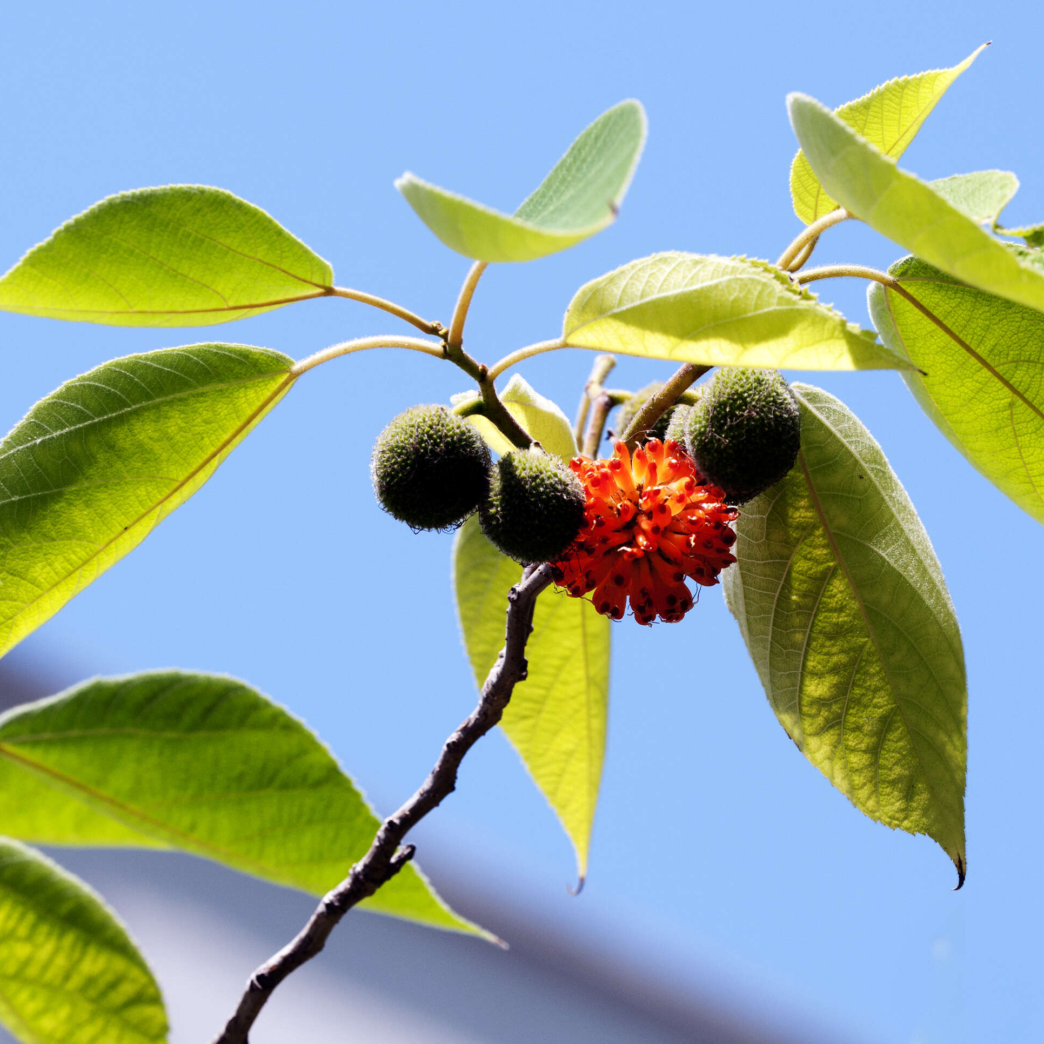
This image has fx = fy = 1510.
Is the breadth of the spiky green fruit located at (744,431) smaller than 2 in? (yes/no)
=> Yes.
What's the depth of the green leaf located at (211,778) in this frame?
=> 8.9 in.
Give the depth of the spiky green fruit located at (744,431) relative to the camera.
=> 8.7 in.
